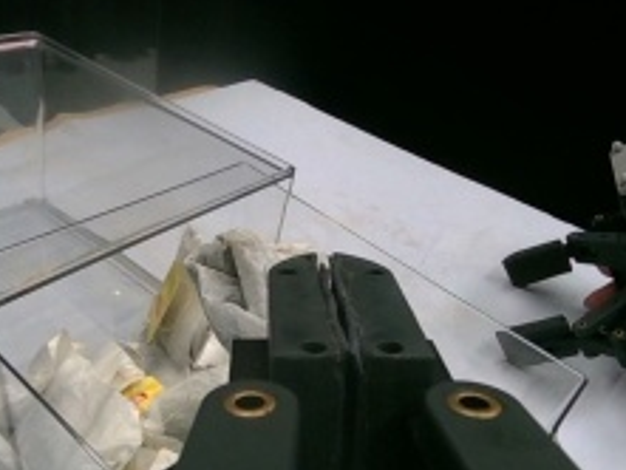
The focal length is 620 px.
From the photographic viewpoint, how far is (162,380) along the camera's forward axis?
0.23m

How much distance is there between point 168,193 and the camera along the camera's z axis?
0.764 feet

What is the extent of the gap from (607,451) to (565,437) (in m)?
0.02

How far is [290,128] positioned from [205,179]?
0.34 metres

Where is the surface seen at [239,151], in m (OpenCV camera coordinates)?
(-0.034, -0.037, 0.275)

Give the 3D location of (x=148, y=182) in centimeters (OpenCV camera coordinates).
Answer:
(-8.7, -2.7, 31.8)

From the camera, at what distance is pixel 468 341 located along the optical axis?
0.796ft

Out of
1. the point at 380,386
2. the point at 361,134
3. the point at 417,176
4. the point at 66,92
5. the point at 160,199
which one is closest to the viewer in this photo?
the point at 380,386

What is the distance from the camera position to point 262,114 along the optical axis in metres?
0.59

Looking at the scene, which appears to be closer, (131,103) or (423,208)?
(131,103)

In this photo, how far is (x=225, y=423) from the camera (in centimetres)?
6.6

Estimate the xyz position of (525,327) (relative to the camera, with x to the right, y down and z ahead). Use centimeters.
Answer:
(11.7, 5.2, 35.0)

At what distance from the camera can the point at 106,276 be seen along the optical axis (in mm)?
255

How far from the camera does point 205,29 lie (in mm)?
1345

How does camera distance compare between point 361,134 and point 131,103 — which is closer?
point 131,103

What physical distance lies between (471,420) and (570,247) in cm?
37.4

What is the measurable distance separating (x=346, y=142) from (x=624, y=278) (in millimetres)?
276

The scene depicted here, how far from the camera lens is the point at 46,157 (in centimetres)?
36.7

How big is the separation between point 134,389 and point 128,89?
15.5 centimetres

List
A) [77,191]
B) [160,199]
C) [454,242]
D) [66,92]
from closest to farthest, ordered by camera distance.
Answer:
[160,199] → [66,92] → [77,191] → [454,242]

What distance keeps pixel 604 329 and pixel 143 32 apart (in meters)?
2.27

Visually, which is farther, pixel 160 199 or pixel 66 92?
pixel 66 92

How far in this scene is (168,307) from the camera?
24.4 centimetres
